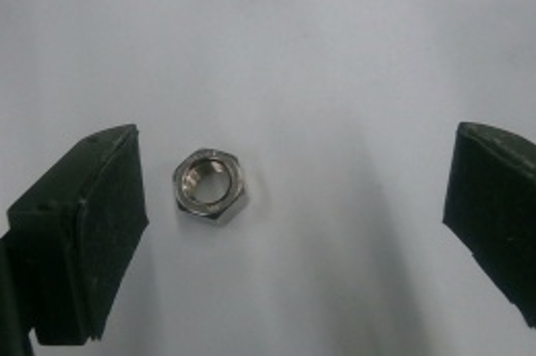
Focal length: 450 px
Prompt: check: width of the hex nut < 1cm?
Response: no

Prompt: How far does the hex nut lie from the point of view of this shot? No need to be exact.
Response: approx. 14cm

